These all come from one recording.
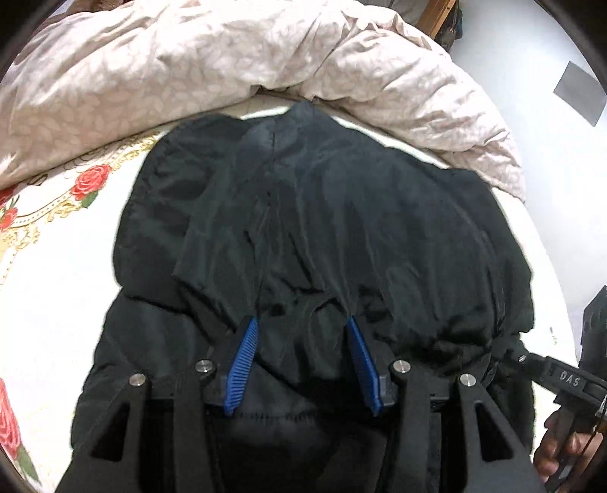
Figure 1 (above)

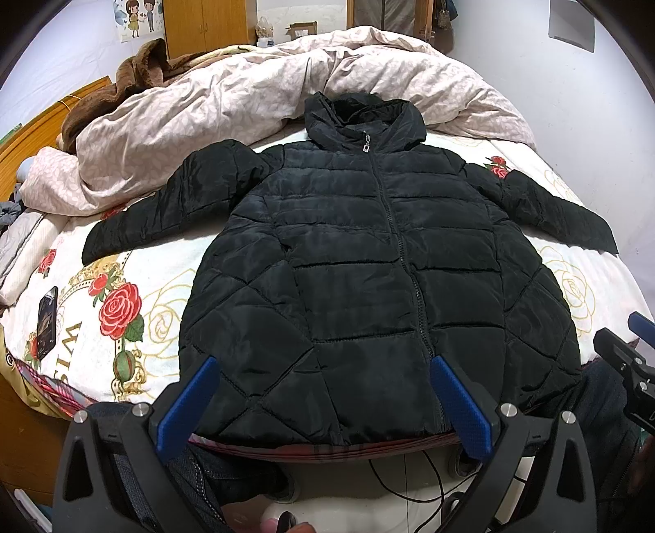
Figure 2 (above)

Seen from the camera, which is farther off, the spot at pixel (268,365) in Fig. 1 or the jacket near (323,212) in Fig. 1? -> The jacket near (323,212) in Fig. 1
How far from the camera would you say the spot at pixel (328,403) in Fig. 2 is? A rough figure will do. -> ~21 centimetres
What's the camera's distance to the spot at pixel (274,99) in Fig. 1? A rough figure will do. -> ~39 centimetres
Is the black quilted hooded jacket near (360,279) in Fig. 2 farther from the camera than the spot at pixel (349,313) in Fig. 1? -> Yes
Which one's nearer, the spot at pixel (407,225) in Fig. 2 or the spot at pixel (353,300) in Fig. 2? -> The spot at pixel (353,300) in Fig. 2
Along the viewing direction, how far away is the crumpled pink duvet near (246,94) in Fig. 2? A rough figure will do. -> ~45 centimetres
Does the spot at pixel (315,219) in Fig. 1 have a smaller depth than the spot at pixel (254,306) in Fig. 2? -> Yes
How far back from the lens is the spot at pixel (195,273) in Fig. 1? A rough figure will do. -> ~12 centimetres
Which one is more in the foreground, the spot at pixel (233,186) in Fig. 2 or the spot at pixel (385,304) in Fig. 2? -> The spot at pixel (385,304) in Fig. 2
